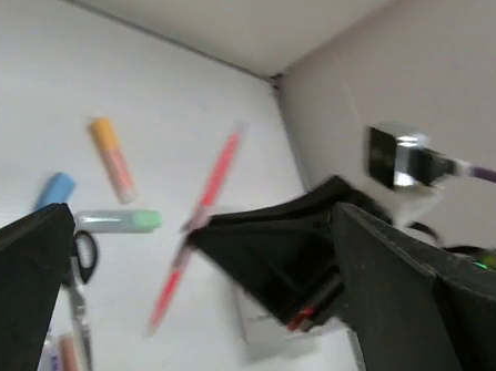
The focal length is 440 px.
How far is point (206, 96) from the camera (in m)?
0.80
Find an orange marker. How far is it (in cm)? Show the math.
Position in the image: (102, 131)
Endpoints: (98, 118), (130, 202)
Size in the image = √((130 - 98)² + (202 - 118)²) = 90 px
Physical size ≈ 11.8 cm
Depth = focal length · physical size / size in the image = 440 · 11.8 / 90 = 57.7 cm
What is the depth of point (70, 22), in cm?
62.2
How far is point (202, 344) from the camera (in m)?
0.57
